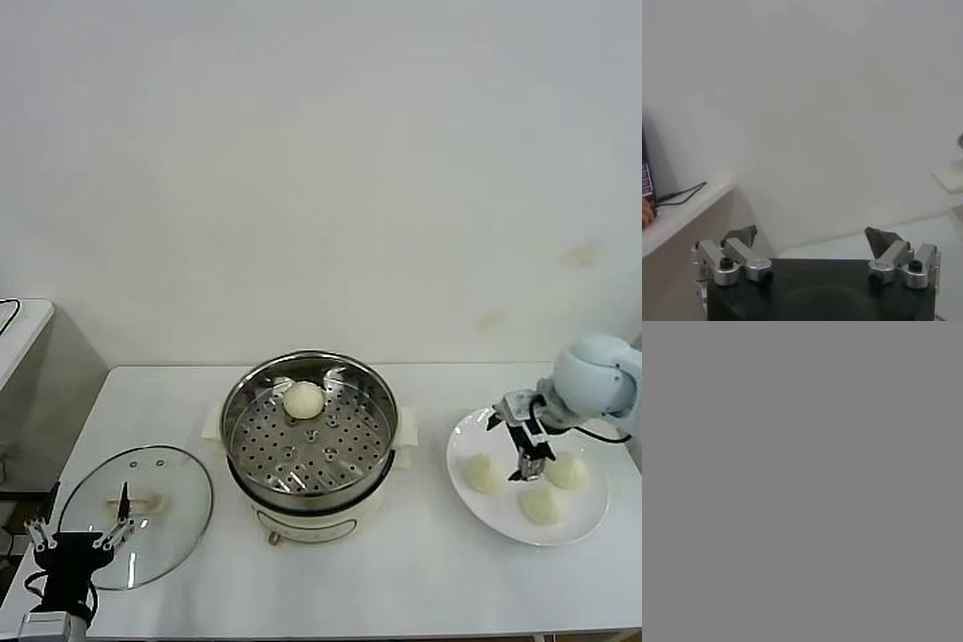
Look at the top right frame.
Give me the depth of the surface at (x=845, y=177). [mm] roughly 646 millimetres
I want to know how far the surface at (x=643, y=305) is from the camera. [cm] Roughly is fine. roughly 82 centimetres
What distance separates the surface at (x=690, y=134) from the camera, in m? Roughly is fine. roughly 0.70 metres
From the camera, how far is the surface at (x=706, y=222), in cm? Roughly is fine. roughly 73 centimetres
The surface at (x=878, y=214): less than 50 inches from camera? yep
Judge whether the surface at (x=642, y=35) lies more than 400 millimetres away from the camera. yep
